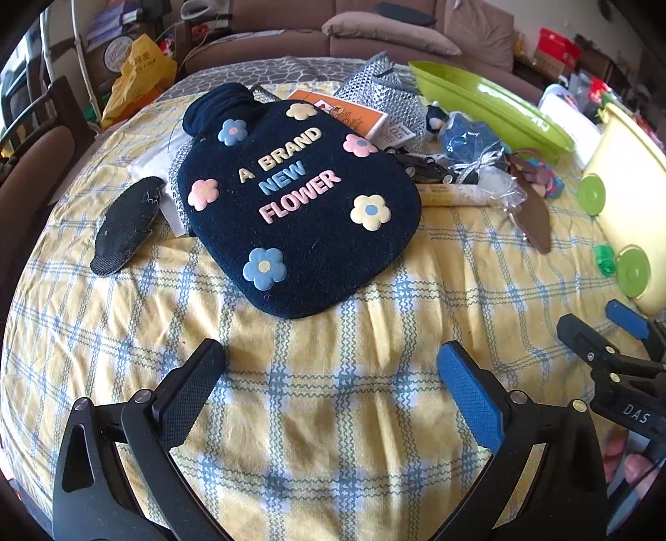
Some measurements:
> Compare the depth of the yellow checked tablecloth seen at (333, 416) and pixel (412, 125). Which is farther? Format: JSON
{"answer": "pixel (412, 125)"}
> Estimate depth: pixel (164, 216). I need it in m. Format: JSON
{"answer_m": 0.142}
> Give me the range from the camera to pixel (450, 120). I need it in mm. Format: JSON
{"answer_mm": 179}
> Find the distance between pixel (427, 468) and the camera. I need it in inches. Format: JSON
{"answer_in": 3.1}
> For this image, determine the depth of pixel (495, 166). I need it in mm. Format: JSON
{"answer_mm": 153}
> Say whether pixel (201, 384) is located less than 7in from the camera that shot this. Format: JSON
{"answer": true}
